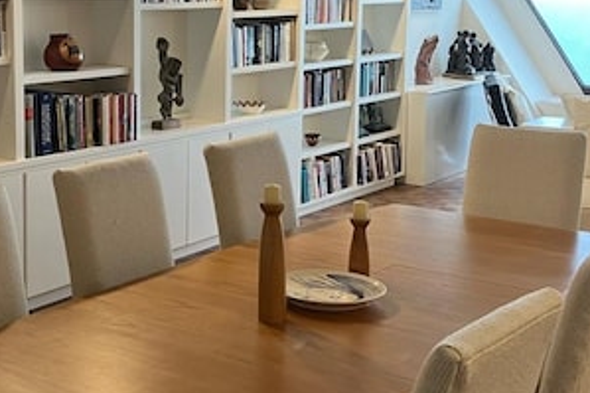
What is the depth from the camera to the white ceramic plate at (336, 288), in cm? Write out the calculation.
Opposite edges: (285, 290), (387, 290)
Real size across the view ≈ 25.5 cm
Apparent size = 387 − 285 = 102 px
Focal length ≈ 1060 px
Distance = focal length × real size ÷ apparent size = 1060 × 25.5 ÷ 102 = 265.0 cm
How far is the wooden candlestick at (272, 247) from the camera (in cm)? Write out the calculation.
Opposite edges: (272, 184), (272, 327)
Real size across the view ≈ 32.9 cm
Apparent size = 327 − 184 = 143 px
Distance = focal length × real size ÷ apparent size = 1060 × 32.9 ÷ 143 = 243.9 cm
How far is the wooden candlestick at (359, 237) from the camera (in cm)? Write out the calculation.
Opposite edges: (359, 200), (359, 274)
Real size across the view ≈ 19.8 cm
Apparent size = 274 − 200 = 74 px
Distance = focal length × real size ÷ apparent size = 1060 × 19.8 ÷ 74 = 283.6 cm
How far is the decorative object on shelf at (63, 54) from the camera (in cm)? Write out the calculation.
Opposite edges: (43, 55), (83, 55)
Real size across the view ≈ 18.4 cm
Apparent size = 83 − 43 = 40 px
Distance = focal length × real size ÷ apparent size = 1060 × 18.4 ÷ 40 = 487.6 cm
